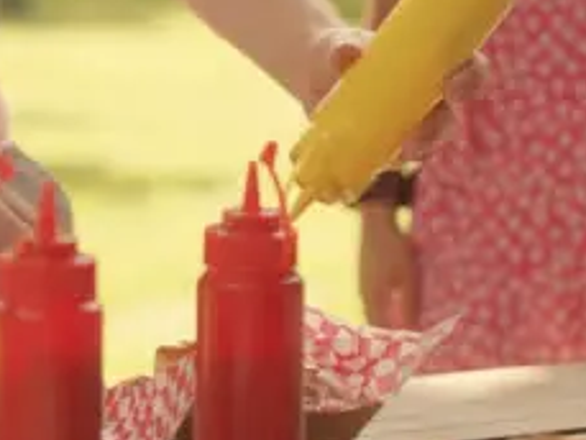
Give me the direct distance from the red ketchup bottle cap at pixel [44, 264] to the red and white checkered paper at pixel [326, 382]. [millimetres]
The distance is about 325 millimetres.
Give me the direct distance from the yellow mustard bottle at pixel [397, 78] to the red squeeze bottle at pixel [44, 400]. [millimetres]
The distance is about 293 millimetres.
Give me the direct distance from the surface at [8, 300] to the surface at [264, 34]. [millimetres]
The distance is about 591 millimetres.
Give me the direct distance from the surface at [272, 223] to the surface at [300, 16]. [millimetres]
The distance is about 476 millimetres.
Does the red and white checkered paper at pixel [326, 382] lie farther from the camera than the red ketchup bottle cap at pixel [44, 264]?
yes
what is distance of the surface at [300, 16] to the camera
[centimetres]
Looks like 234.3 centimetres.
